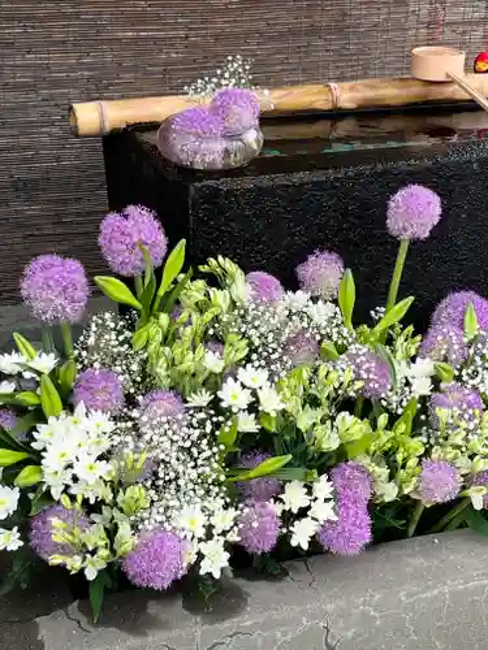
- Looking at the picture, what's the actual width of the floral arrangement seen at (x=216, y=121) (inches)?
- 6.6 in
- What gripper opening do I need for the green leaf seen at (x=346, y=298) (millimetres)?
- 26 mm
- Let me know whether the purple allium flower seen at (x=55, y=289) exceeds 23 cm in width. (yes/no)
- no
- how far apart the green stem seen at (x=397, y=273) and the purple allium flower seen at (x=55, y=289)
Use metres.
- 0.599 m
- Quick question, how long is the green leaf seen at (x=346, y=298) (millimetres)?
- 98 mm
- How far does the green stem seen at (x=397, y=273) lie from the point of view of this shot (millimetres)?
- 2146 mm
